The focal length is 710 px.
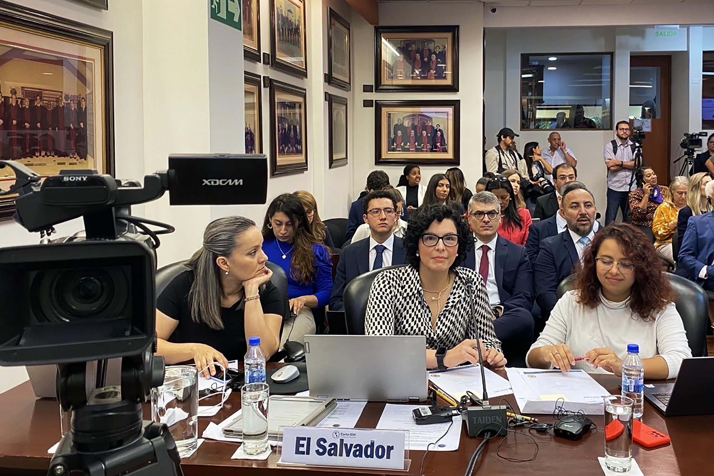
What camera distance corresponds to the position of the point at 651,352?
259 cm

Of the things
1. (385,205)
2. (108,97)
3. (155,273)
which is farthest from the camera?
(385,205)

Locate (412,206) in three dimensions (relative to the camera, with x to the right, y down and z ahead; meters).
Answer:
(0.60, -0.35, 7.80)

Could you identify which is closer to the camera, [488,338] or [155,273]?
[155,273]

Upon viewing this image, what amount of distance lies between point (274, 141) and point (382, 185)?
1.63 meters

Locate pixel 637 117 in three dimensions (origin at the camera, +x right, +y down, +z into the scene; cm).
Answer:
(462, -200, 1177)

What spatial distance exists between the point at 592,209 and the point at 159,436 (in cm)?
345

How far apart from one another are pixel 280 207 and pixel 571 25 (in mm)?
5849

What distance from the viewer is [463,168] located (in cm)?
860

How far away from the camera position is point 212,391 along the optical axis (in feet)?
7.23

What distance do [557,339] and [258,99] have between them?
115 inches

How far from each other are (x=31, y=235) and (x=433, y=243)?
1.54 m

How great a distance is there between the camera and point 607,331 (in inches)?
104

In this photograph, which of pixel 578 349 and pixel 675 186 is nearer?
pixel 578 349

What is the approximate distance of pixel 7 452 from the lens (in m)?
1.77

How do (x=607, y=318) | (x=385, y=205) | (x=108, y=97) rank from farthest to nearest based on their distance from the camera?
1. (x=385, y=205)
2. (x=108, y=97)
3. (x=607, y=318)

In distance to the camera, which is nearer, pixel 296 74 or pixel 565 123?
pixel 296 74

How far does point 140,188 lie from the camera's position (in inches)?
46.3

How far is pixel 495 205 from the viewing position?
4020 millimetres

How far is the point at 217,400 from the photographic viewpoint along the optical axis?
2.14m

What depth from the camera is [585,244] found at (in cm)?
404

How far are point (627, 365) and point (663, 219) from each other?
4.27 m

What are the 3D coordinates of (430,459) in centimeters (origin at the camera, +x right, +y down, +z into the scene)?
(17, 52, 169)
